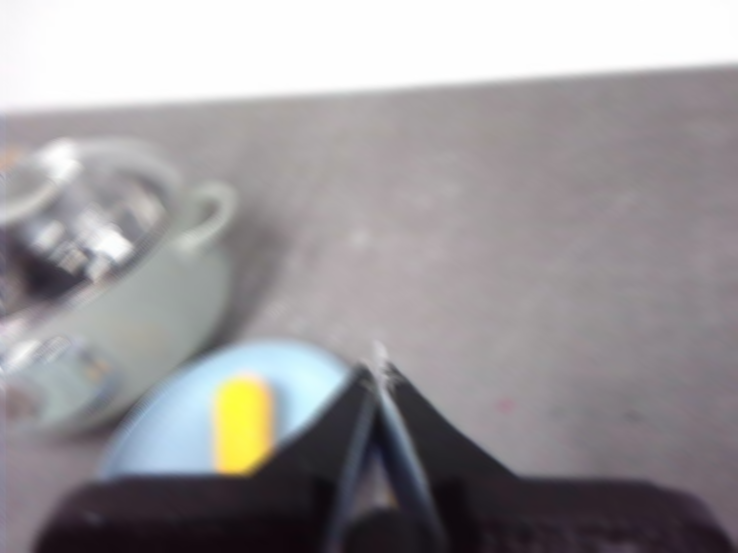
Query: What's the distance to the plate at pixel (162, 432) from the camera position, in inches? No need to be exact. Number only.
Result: 16
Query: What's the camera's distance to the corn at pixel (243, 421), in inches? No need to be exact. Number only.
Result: 15
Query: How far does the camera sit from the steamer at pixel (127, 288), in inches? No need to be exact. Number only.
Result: 15
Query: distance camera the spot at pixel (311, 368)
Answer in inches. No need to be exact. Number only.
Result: 17
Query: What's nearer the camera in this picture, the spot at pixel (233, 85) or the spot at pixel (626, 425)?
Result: spot at pixel (626, 425)
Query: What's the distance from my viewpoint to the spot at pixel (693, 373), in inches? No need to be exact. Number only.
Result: 15
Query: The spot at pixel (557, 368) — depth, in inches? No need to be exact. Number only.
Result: 16
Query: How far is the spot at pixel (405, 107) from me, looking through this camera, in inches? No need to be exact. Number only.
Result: 29
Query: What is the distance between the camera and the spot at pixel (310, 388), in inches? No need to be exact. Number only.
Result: 17
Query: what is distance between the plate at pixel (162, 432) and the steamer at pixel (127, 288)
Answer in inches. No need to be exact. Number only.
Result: 5
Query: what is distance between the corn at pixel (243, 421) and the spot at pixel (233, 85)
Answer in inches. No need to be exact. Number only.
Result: 24
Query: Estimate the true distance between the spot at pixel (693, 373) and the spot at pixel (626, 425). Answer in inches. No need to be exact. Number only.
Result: 3
